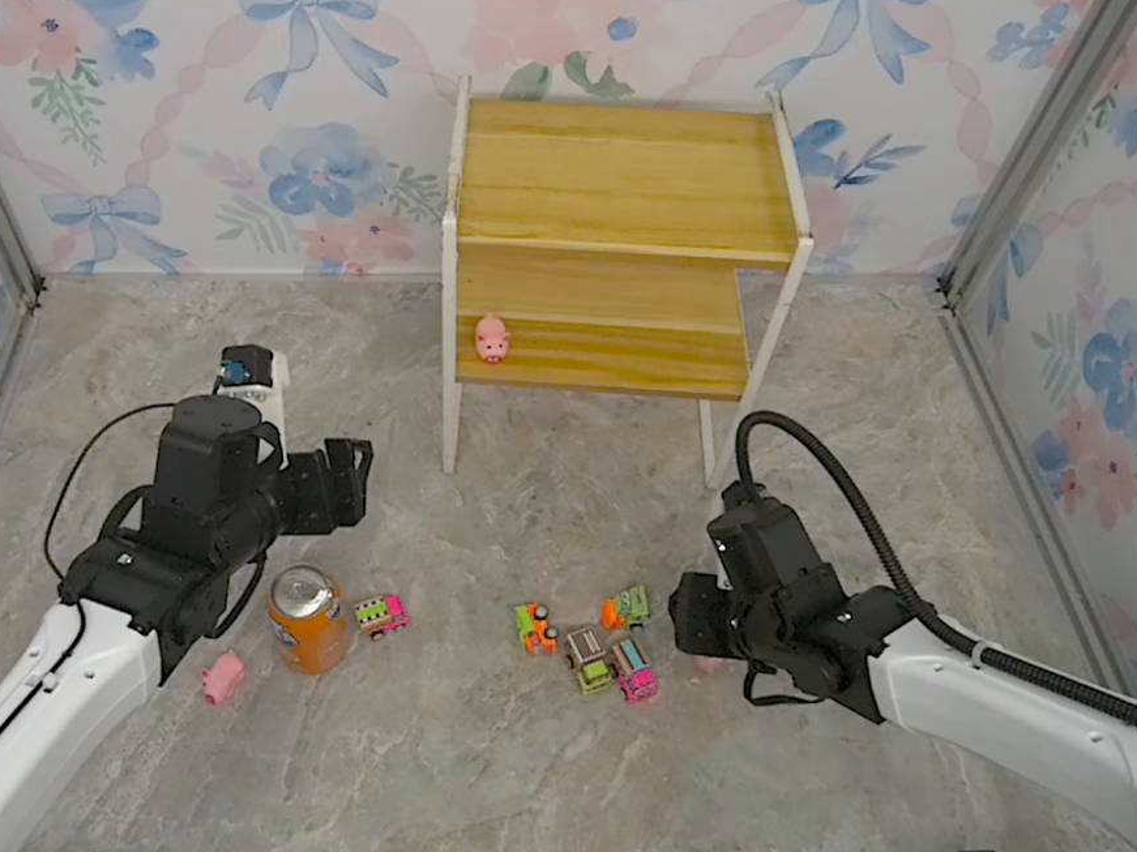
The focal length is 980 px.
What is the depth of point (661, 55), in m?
1.033
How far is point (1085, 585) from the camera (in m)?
1.031
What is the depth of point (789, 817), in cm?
83.6
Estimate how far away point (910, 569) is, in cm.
98.3
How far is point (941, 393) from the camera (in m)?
1.126
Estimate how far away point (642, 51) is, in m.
1.028
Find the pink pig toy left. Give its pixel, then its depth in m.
(227, 672), 0.891 m
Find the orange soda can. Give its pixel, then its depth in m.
(306, 617), 0.835 m
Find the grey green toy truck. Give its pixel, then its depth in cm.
(591, 660), 88.8 cm
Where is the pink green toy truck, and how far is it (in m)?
(379, 615), 0.917 m
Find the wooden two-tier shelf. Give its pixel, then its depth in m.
(653, 249), 0.797 m
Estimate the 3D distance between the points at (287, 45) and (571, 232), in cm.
40.8
